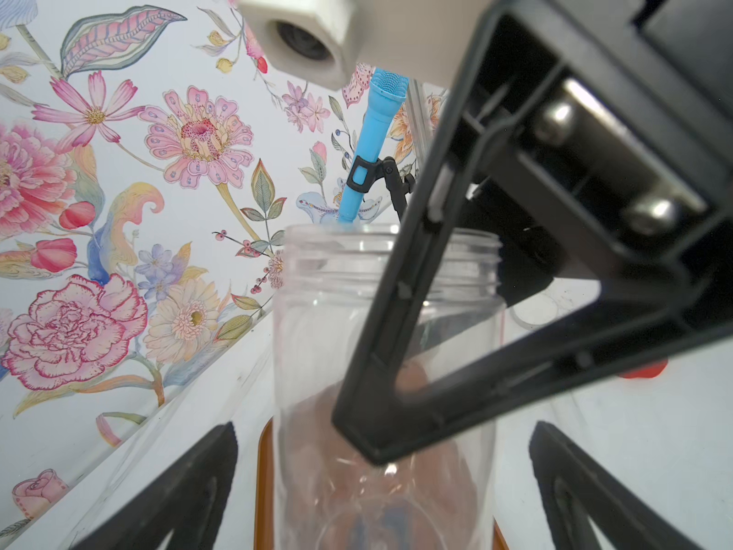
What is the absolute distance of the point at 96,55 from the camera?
39.8 centimetres

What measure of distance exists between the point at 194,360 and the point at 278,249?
235 mm

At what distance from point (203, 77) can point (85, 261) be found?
296 mm

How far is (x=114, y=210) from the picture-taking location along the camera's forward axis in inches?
17.39

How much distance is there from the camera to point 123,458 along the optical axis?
0.462m

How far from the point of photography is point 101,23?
0.393 m

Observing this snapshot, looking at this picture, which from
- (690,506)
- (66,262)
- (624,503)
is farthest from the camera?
(66,262)

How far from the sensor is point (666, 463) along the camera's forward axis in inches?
10.17

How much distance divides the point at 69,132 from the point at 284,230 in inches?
12.27

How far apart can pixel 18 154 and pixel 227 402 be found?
0.375 m

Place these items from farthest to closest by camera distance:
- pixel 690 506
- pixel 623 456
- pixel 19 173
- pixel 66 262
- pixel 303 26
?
1. pixel 66 262
2. pixel 19 173
3. pixel 623 456
4. pixel 690 506
5. pixel 303 26

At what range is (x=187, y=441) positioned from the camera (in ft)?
1.467

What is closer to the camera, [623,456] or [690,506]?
[690,506]

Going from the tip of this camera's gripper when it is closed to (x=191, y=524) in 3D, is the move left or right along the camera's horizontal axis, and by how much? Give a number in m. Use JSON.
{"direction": "left", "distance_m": 0.052}

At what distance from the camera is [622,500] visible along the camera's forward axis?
0.063m

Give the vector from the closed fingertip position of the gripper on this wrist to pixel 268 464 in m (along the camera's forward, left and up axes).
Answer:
(0.278, 0.120, -0.160)

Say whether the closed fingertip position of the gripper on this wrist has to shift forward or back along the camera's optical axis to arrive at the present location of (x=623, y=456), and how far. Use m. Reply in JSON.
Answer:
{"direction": "forward", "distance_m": 0.176}

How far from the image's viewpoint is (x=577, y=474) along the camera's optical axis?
2.89 inches

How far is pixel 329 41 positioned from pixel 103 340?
1.801 ft

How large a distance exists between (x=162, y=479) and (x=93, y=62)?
0.522 m

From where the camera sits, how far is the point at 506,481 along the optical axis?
28.9 cm

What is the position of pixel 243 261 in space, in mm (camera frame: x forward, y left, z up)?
(576, 223, 24)

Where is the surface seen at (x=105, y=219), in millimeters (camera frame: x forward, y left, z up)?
(438, 352, 70)

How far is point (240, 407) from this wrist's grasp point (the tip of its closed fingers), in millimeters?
426

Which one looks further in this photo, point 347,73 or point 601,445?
point 601,445

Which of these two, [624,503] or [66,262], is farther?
[66,262]

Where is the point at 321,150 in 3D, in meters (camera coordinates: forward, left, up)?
(0.641, 0.091, 0.242)
